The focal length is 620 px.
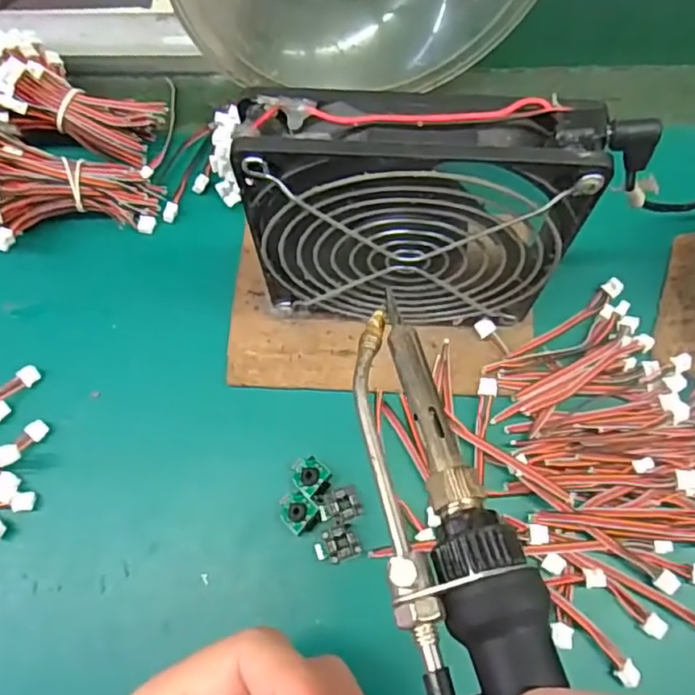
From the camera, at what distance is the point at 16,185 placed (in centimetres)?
28.9

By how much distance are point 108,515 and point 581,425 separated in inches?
8.41

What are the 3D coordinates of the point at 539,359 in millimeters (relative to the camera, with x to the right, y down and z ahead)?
(91, 6, 291)

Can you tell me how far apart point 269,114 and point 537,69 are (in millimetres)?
226

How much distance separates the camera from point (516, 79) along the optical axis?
355 millimetres

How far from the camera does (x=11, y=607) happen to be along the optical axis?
0.848 ft

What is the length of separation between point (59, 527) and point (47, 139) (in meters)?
0.21

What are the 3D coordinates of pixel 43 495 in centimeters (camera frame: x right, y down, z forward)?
(-13.7, 6.7, 27.9)

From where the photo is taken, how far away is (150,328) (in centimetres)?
30.3

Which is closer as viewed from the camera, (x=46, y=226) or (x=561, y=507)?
(x=561, y=507)

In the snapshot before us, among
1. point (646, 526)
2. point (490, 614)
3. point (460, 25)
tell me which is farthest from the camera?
point (460, 25)

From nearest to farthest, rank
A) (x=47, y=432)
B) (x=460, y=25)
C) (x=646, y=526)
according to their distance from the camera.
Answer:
(x=646, y=526)
(x=47, y=432)
(x=460, y=25)

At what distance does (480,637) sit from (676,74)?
35.1 cm

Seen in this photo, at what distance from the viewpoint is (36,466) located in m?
0.28

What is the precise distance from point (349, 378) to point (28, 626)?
0.17 metres

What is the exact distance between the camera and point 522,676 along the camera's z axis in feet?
0.41

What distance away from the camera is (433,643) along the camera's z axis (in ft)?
0.41

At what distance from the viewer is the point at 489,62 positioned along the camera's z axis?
0.36m

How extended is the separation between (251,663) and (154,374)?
16.8 cm

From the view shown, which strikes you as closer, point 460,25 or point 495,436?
point 495,436

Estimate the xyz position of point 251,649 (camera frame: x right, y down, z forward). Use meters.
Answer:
(-0.024, 0.077, 0.157)

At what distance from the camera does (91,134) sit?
0.33 meters

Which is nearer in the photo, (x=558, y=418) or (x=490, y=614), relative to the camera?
(x=490, y=614)
